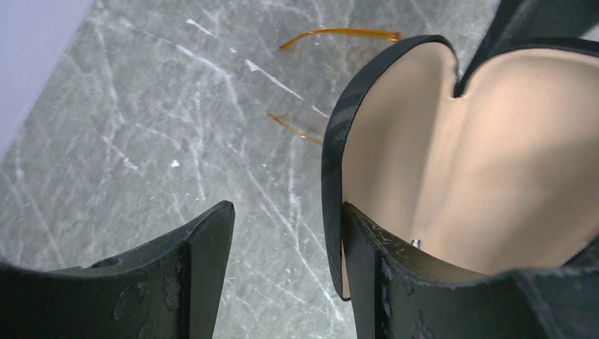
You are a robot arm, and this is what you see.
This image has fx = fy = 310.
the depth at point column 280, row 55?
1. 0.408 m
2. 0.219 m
1
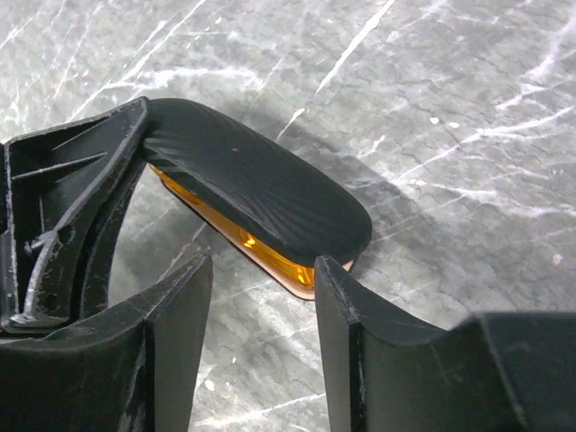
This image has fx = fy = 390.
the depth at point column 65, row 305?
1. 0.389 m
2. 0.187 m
2
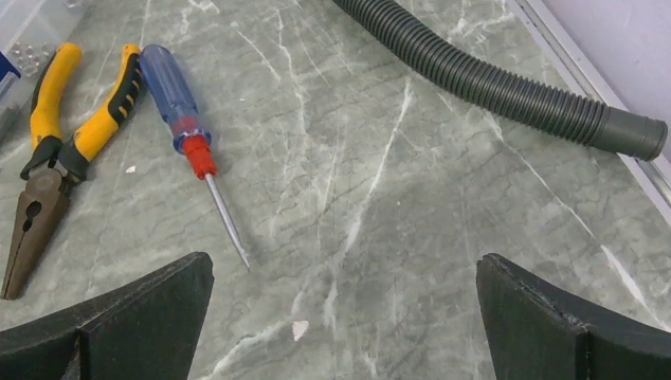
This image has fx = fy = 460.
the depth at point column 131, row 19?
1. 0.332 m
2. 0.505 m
1
